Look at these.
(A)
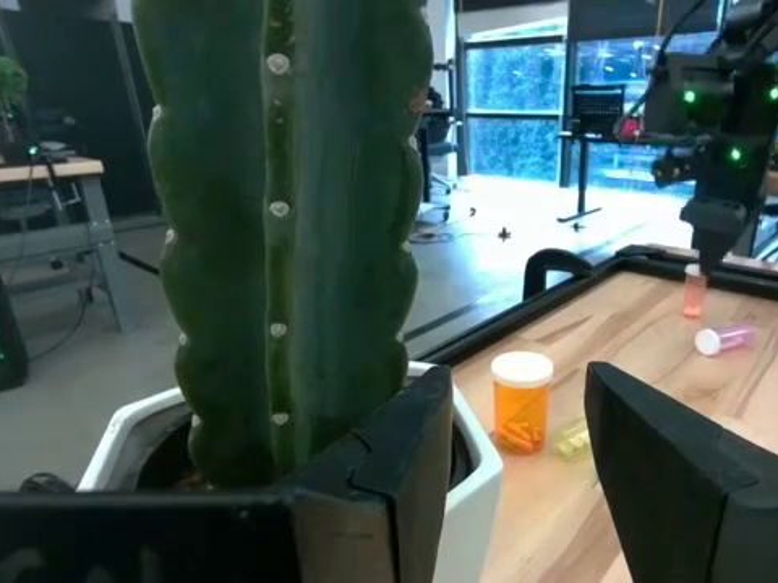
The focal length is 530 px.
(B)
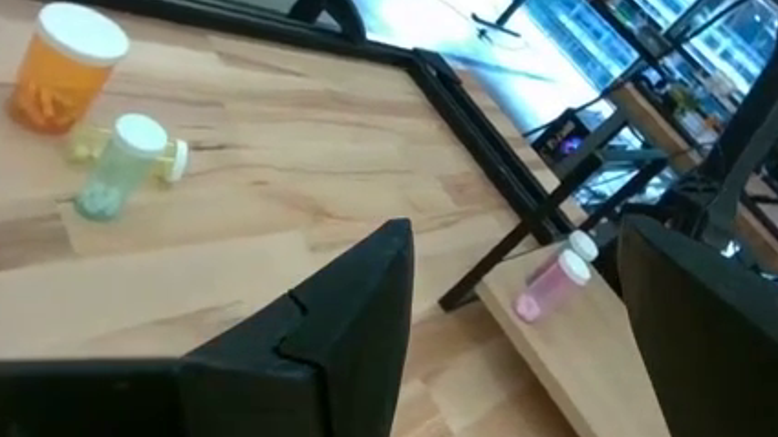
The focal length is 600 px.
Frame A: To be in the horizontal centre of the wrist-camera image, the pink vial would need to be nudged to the left.
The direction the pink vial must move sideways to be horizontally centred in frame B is left.
